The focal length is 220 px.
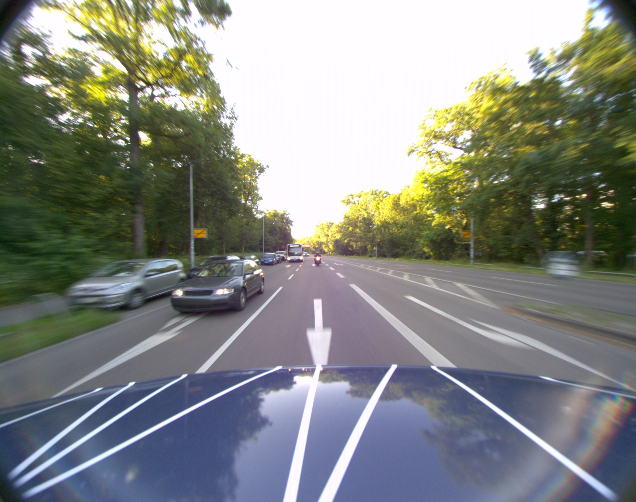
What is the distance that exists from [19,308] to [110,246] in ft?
22.6

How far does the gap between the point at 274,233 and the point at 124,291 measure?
51.9m

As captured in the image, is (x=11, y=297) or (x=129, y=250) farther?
(x=129, y=250)

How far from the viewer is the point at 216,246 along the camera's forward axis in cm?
2981

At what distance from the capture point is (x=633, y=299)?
22.2ft

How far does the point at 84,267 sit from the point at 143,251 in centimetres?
676

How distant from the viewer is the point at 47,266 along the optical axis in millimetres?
7677

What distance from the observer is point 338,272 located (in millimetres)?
17751

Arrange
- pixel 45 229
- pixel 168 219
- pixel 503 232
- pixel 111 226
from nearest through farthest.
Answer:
pixel 45 229
pixel 111 226
pixel 168 219
pixel 503 232

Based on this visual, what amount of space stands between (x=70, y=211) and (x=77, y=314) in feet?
35.3

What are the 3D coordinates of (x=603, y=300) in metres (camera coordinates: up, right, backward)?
(-1.43, 8.66, -6.81)

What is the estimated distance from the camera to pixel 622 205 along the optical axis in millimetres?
11946

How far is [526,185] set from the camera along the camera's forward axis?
43.8 feet

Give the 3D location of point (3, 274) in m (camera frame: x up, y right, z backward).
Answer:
(-0.64, -9.79, -6.93)

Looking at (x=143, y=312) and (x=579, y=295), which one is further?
(x=579, y=295)

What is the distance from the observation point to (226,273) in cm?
777

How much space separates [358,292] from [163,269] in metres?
7.49

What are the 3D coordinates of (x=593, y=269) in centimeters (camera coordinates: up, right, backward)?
(-106, 1758, -1432)

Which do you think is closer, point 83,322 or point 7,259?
point 83,322

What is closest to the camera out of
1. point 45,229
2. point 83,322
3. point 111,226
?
point 83,322

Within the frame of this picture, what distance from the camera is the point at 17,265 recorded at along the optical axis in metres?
7.70

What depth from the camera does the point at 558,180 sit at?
37.6 ft

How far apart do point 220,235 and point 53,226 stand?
74.0ft
